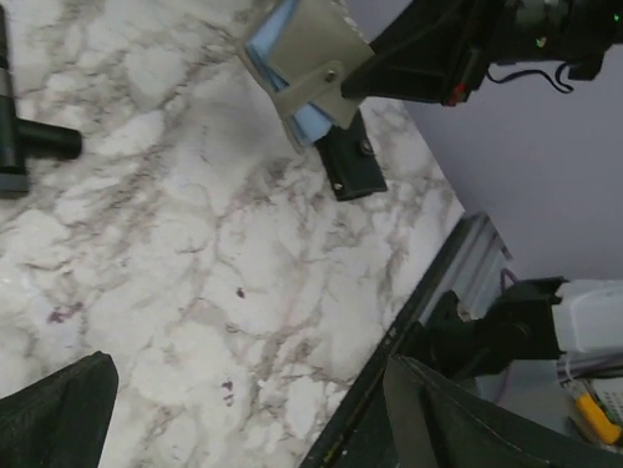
distance gripper fingertips→the small black holder at pixel (356,177)? 42.5 cm
